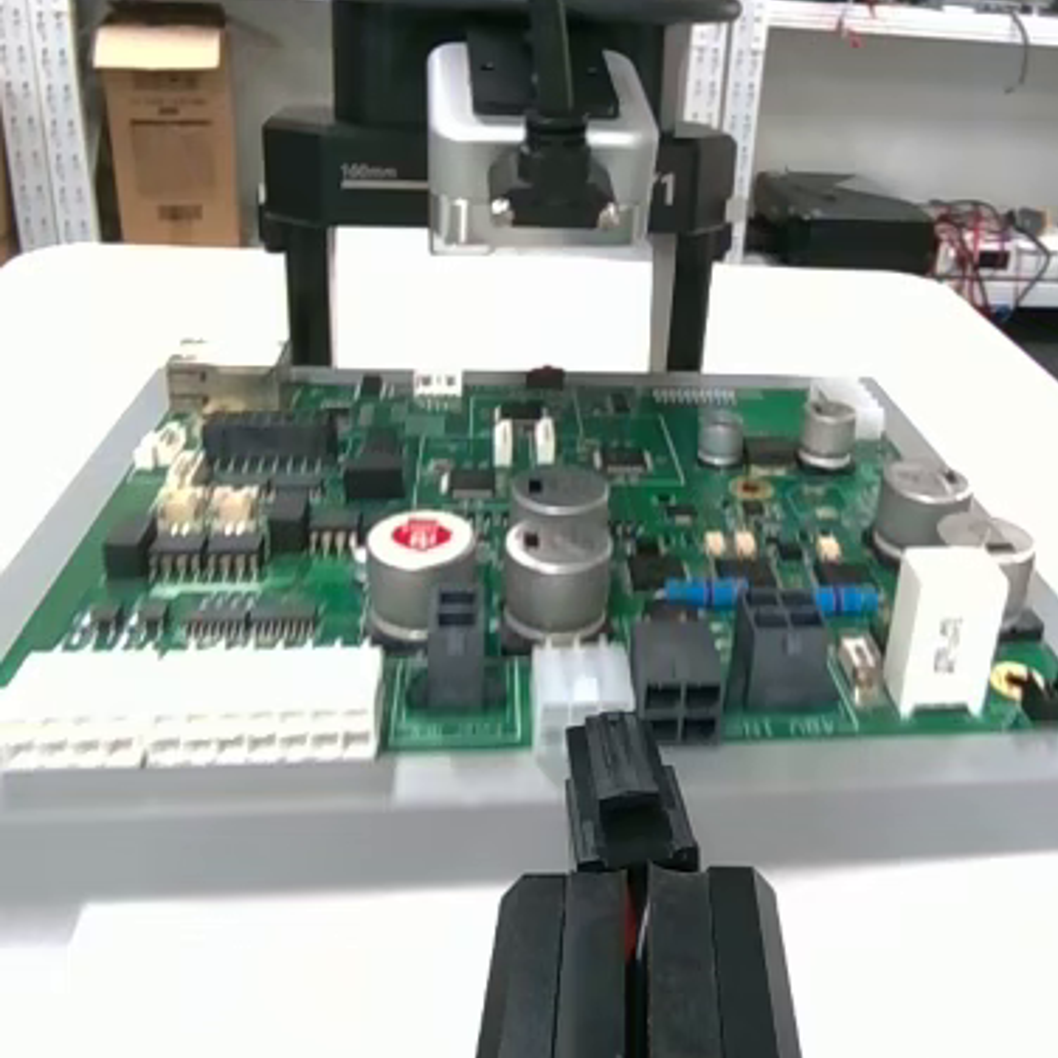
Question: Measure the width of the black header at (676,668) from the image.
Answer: 13 millimetres.

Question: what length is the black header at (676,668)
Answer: 20 millimetres.

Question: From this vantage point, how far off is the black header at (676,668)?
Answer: 164 millimetres.

